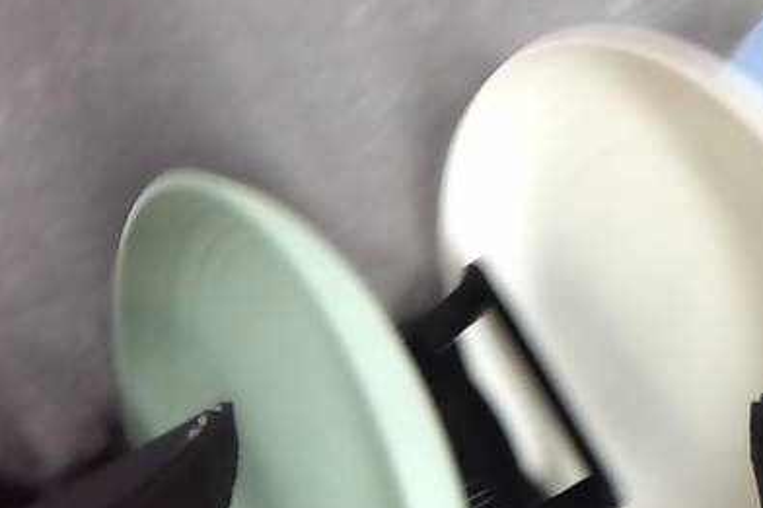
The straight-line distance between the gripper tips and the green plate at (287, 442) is 15 centimetres.
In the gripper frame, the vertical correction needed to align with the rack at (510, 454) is 12 centimetres down.
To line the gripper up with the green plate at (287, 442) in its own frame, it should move 6 centimetres left and 8 centimetres down.
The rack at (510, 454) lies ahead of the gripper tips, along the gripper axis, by 18 centimetres.
